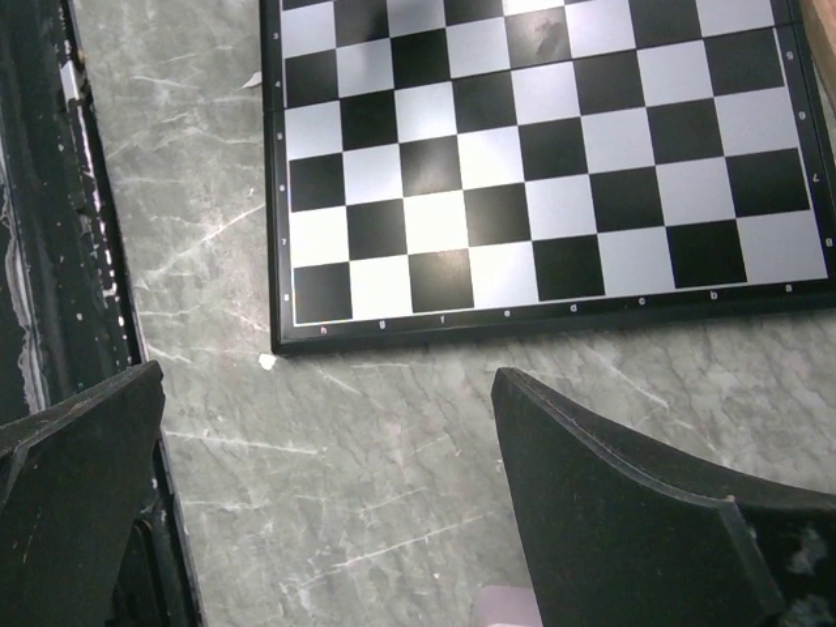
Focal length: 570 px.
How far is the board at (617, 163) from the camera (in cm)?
28.4
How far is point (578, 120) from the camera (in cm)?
29.1
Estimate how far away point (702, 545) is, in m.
0.060
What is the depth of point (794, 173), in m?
0.266
